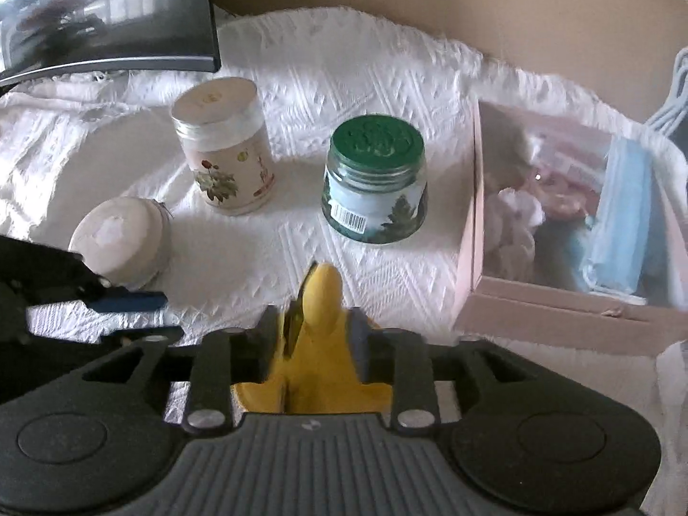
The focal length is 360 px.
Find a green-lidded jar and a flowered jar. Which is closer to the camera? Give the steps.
Green-lidded jar: at (376, 180), depth ≈ 22.6 cm
Flowered jar: at (226, 147), depth ≈ 25.8 cm
Depths: 22.6 < 25.8
Closer: green-lidded jar
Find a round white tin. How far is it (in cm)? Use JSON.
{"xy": [121, 238], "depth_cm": 25.6}
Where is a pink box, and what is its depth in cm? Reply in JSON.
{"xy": [545, 309], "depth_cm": 17.4}
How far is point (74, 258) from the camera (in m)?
0.200
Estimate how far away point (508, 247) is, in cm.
21.1
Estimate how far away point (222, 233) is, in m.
0.300
